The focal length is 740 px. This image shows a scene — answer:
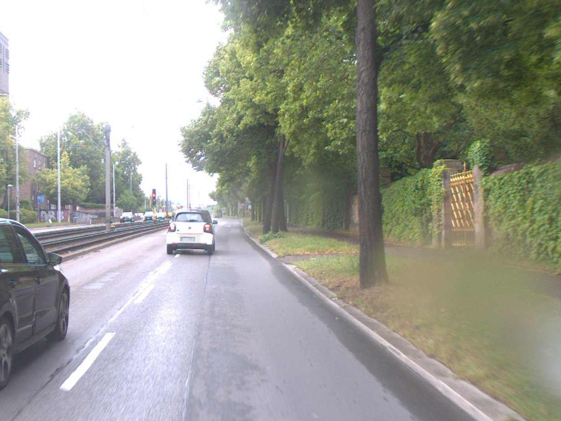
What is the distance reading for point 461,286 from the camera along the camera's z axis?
1170cm

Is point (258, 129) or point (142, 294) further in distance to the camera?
point (258, 129)

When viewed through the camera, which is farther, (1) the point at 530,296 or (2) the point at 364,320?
(1) the point at 530,296

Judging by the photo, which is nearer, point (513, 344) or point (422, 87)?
point (513, 344)

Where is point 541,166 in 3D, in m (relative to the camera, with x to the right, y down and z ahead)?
(6.17, -1.00, 17.94)

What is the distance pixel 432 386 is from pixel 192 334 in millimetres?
3438

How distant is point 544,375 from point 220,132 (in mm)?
35133

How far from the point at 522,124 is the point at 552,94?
4.27m

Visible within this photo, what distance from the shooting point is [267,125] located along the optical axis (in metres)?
39.6

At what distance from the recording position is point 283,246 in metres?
26.7

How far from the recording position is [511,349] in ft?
22.9

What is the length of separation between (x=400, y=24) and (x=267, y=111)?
22.4 m

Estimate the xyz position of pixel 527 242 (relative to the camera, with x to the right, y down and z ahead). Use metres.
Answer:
(6.10, 0.75, 18.64)

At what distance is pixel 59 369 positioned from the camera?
696cm

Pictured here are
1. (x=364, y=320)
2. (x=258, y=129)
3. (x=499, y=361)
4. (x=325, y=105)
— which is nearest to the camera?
(x=499, y=361)

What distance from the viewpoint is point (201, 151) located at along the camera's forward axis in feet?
145

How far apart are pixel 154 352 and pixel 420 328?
311 cm

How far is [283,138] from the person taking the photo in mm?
33782

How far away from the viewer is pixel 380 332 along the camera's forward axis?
29.3ft

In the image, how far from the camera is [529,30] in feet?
37.5

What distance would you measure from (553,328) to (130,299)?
717 centimetres

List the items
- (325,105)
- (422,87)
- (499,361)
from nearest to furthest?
(499,361) → (422,87) → (325,105)

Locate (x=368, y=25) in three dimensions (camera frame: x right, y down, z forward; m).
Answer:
(1.45, -2.93, 12.33)
